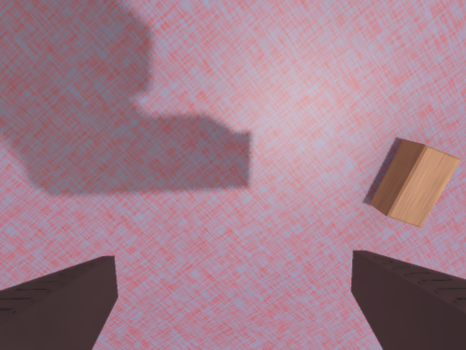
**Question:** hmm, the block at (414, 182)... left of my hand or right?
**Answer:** right

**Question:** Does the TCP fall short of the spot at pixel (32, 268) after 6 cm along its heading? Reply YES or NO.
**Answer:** YES

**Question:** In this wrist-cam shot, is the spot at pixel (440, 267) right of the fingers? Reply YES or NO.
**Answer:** YES

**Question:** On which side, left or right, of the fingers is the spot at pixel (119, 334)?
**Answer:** left

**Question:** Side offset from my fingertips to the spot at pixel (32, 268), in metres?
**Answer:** 0.16 m to the left

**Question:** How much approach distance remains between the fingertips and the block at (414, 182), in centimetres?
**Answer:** approx. 9 cm

